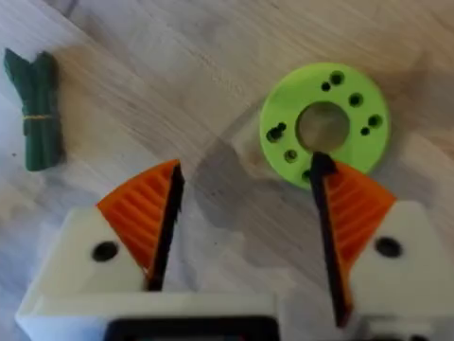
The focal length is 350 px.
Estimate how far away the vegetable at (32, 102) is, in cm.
28.3
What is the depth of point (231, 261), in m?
0.29
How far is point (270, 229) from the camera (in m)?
0.28
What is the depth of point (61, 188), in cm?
31.0
